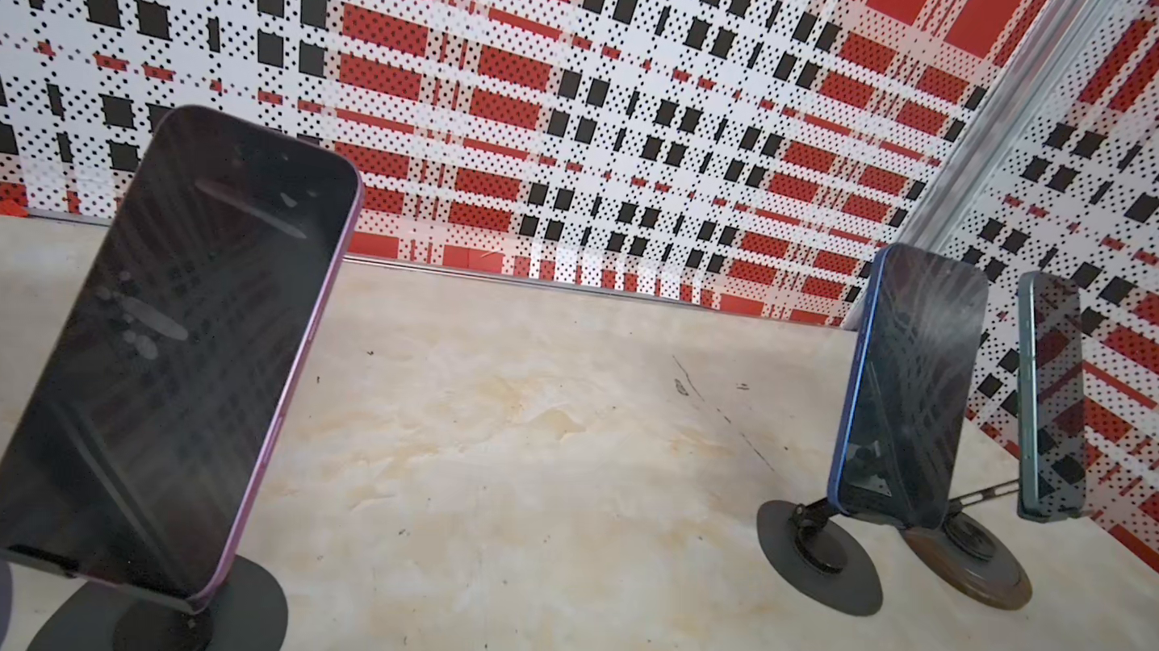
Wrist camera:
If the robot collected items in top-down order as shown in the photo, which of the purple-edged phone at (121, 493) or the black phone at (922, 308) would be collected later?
The purple-edged phone
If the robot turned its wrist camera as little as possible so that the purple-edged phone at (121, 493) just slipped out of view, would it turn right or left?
Right
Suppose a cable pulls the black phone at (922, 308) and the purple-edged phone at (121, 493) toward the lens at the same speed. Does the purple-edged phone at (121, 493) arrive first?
Yes
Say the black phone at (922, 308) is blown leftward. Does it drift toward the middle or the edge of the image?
The middle
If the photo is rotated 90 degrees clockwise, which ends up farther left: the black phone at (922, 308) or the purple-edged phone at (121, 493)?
The purple-edged phone
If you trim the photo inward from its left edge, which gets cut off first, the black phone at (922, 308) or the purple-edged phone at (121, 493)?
The purple-edged phone
